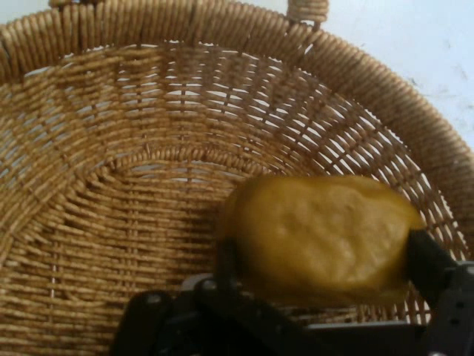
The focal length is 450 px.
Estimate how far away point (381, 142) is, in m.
0.209
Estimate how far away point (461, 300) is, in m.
0.115
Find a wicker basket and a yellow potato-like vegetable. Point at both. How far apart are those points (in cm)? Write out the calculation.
Wicker basket: pixel (180, 99), depth ~ 23.1 cm
Yellow potato-like vegetable: pixel (320, 240), depth ~ 16.7 cm
Offset across the image ~ 8.8 cm
Depth offset = 23.1 - 16.7 = 6.4 cm
Straight-line distance = sqrt(offset across the image**2 + depth offset**2) = sqrt(8.8**2 + 6.4**2) = 10.9 cm
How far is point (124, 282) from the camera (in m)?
0.215
